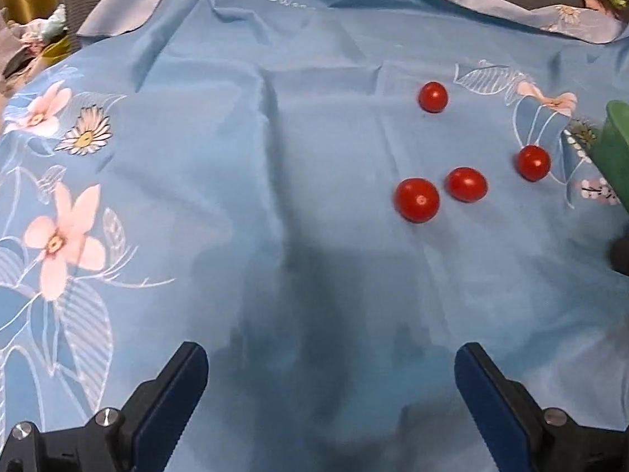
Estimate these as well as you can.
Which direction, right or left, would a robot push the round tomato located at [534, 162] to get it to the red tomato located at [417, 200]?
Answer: left
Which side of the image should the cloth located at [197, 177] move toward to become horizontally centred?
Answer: right
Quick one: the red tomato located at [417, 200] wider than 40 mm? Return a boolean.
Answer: False
